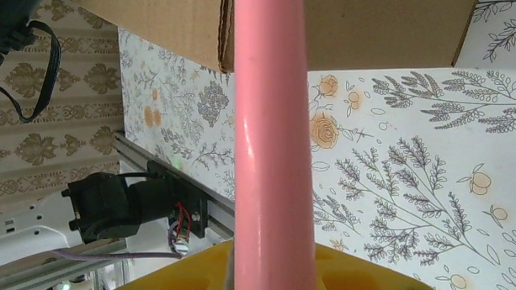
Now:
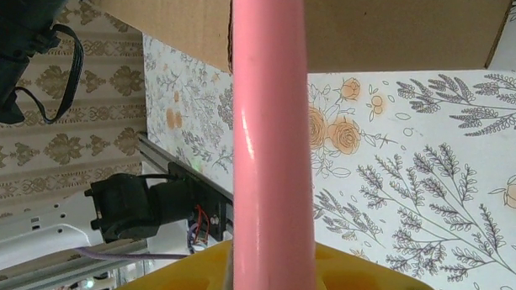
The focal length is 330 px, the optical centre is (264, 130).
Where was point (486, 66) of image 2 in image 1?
[452, 64]
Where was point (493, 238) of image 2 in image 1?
[461, 223]
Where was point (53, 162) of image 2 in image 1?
[25, 163]
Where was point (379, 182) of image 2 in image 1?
[356, 175]
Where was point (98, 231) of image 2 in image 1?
[77, 232]
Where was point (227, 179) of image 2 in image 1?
[208, 176]
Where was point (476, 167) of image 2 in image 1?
[445, 158]
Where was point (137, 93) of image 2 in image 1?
[113, 91]
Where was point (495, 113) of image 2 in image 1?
[461, 107]
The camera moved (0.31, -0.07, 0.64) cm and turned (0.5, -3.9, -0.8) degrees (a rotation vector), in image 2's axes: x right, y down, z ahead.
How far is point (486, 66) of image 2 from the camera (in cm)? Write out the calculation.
In image 1: (452, 64)
Lens distortion: small
Corrected for the turn = (452, 64) rotated by (-0.5, 3.9, 0.8) degrees = (484, 67)
Parallax in x = 484 - 486 = -2 px, too small to triangulate
Depth ≈ 17.9 cm
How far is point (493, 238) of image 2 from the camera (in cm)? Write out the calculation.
In image 1: (461, 223)
Lens distortion: small
Corrected for the turn = (461, 223) rotated by (-0.5, 3.9, 0.8) degrees = (492, 233)
Parallax in y = 233 - 238 = -5 px, too small to triangulate
Depth ≈ 18.7 cm
